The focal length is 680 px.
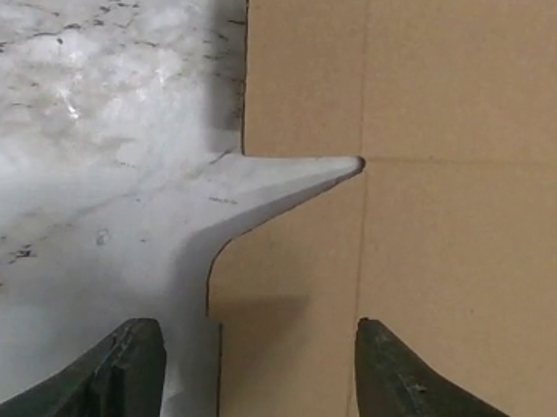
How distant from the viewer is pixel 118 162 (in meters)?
0.144

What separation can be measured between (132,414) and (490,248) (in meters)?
0.126

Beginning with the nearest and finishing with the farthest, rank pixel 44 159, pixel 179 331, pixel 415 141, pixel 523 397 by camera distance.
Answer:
pixel 44 159
pixel 179 331
pixel 415 141
pixel 523 397

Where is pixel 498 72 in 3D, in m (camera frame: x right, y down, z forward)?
(0.061, -0.038, 0.192)

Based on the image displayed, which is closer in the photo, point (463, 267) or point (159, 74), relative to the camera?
point (159, 74)

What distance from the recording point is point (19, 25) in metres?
0.131

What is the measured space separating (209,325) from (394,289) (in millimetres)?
55

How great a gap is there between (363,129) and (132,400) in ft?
0.299

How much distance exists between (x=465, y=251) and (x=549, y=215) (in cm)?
3.6

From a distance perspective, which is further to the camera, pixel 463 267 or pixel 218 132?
pixel 463 267

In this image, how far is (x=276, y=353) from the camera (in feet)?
0.560

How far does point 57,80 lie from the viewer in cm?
13.5

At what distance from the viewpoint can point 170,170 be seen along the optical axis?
150 mm

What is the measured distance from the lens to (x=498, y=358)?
0.212m

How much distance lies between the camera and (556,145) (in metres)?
0.209

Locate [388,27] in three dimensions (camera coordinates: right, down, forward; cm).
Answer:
(2.7, -4.5, 17.1)

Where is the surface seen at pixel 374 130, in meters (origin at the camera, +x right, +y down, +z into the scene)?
(0.024, -0.020, 0.174)

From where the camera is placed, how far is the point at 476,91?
0.621ft

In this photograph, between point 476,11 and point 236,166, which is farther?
point 476,11

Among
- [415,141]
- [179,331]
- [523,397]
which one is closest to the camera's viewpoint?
[179,331]

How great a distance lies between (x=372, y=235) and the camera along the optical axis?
0.180 m

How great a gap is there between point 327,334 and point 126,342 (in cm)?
6.9

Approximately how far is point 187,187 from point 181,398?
0.051m
